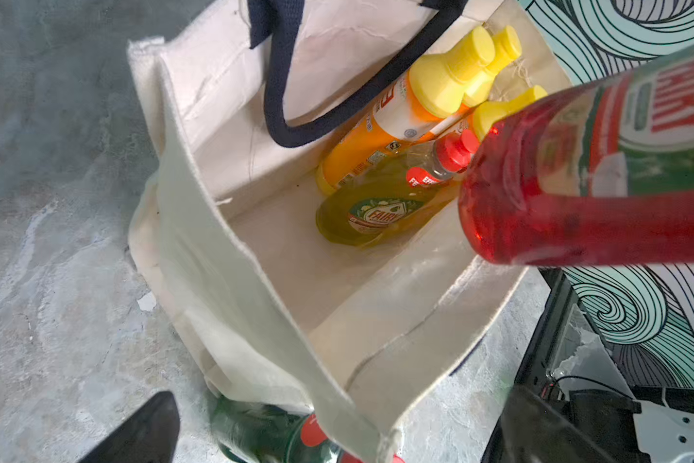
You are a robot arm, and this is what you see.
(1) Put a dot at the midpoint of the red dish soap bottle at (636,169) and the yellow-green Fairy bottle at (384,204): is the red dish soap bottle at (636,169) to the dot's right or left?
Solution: Right.
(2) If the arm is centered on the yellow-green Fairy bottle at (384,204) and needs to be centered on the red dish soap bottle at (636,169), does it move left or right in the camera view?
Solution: Right.
